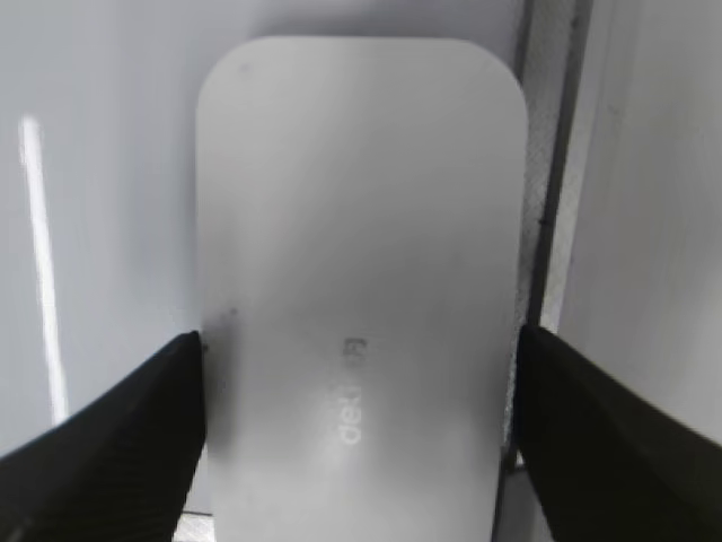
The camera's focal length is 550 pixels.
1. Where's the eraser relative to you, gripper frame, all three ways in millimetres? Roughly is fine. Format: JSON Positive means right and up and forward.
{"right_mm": 1, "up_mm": 28, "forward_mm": 0}
